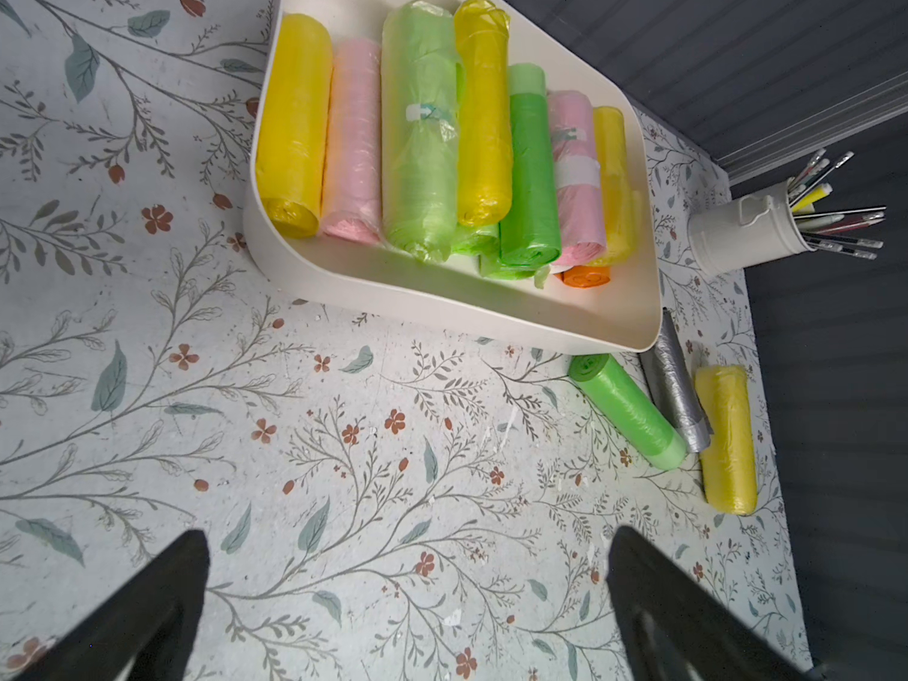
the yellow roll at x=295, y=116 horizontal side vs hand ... left
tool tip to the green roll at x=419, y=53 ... 258 mm
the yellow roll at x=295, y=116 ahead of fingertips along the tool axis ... 211 mm
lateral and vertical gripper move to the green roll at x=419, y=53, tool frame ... right: 10 mm and up: 113 mm
